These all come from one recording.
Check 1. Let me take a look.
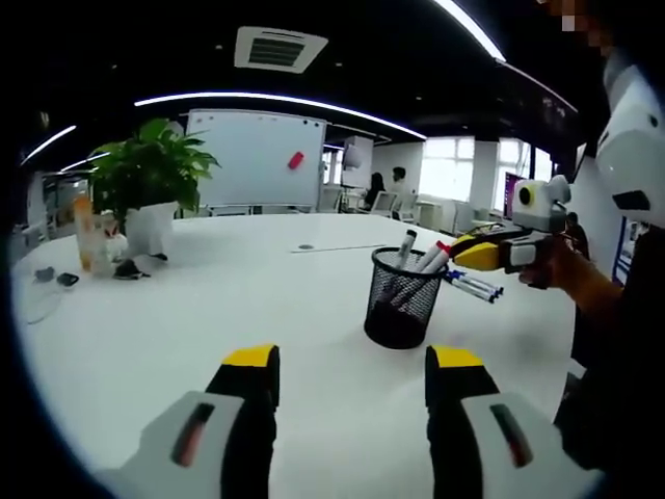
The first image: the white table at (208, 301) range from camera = 28.8 cm
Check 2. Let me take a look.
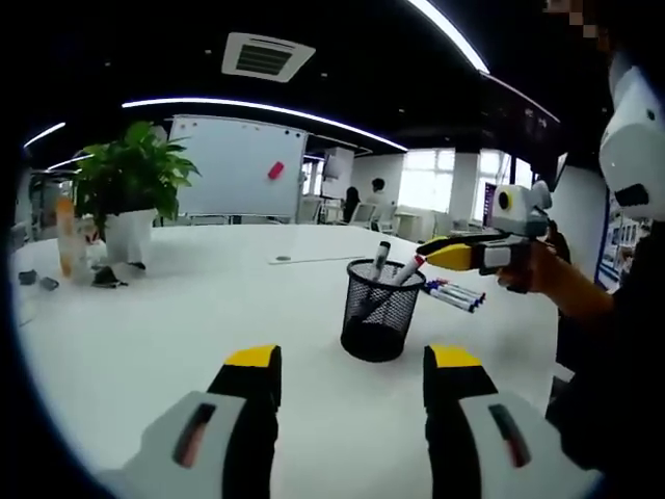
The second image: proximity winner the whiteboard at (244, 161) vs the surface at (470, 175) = the whiteboard at (244, 161)
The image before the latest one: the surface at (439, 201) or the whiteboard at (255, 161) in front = the whiteboard at (255, 161)
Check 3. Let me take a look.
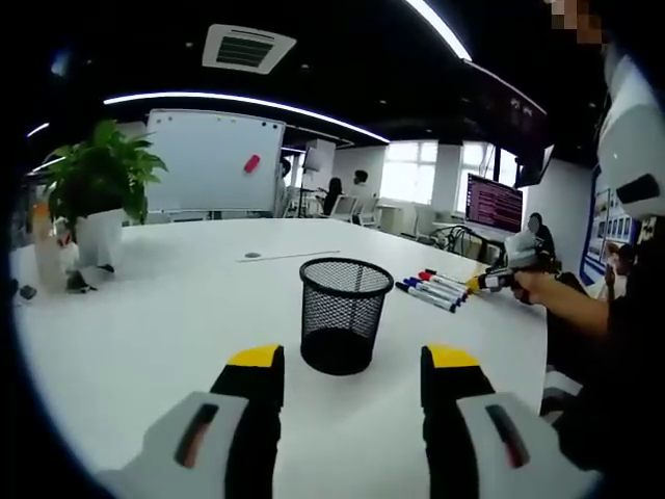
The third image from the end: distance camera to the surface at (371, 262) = 52.8 cm
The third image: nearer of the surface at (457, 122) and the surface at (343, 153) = the surface at (457, 122)
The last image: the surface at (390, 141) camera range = 503.8 cm
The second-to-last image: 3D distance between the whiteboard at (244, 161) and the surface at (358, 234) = 84.6 cm
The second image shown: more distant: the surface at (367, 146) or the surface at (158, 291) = the surface at (367, 146)
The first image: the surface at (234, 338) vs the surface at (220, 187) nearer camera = the surface at (234, 338)
